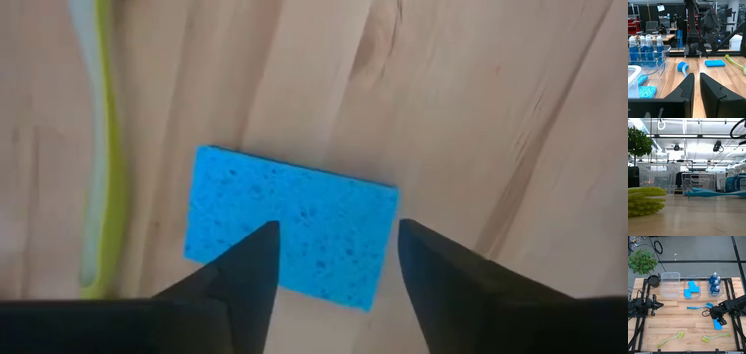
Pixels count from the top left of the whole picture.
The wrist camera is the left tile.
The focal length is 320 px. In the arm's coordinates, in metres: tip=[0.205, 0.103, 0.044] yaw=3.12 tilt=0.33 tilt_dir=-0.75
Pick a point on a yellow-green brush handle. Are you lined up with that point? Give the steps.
Yellow-green brush handle: pixel (98, 147)
Spot straight below the gripper: (356, 206)
Error right in the image ≈ -0.139 m
Error up in the image ≈ 0.026 m
Image right, in the arm's axes = (cos(yaw), sin(yaw)) = (cos(3.12), sin(3.12)) = (-1.000, 0.022)
Image up, in the arm's axes = (-sin(yaw), cos(yaw)) = (-0.022, -1.000)
Move = error right × image right + error up × image up = -0.139 × (-1.000, 0.022) + 0.026 × (-0.022, -1.000) = (0.138, -0.029) m
Goal = tip + move = (0.205, 0.103) + (0.138, -0.029) = (0.343, 0.074) m
Distance to move = √(0.138² + (-0.029)²) = 0.141 m
Lined up (within 0.02 m)? 0.141 ≥ 0.02, so no
